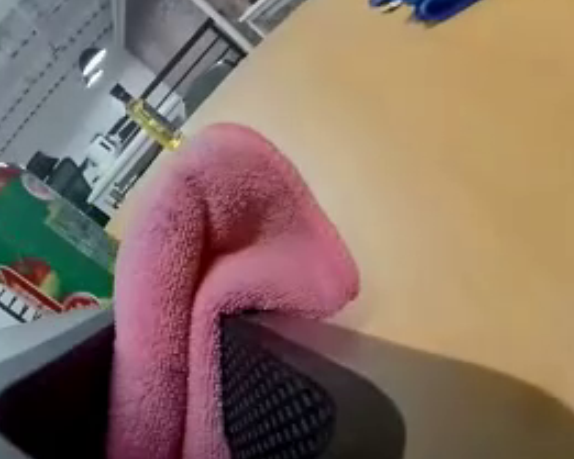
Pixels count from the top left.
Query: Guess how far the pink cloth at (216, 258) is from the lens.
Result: 0.10m
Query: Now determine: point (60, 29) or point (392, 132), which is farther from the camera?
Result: Point (60, 29)
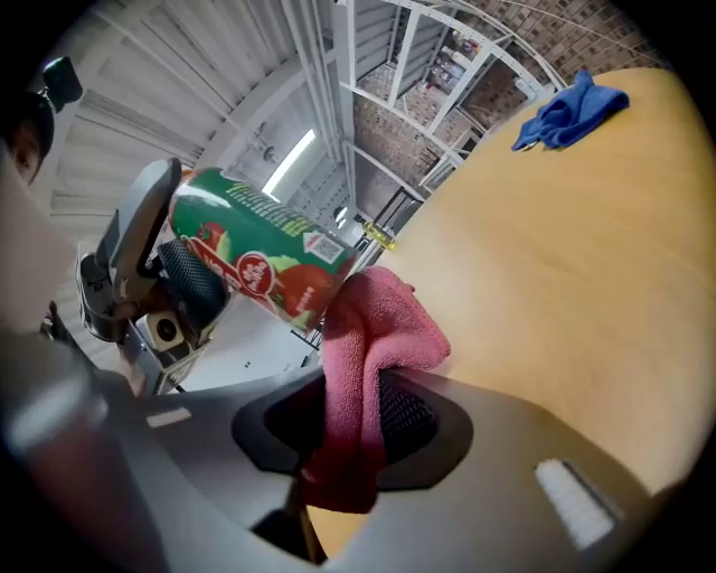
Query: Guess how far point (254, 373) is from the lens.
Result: 3.46m
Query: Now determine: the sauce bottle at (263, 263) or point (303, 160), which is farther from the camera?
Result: Point (303, 160)
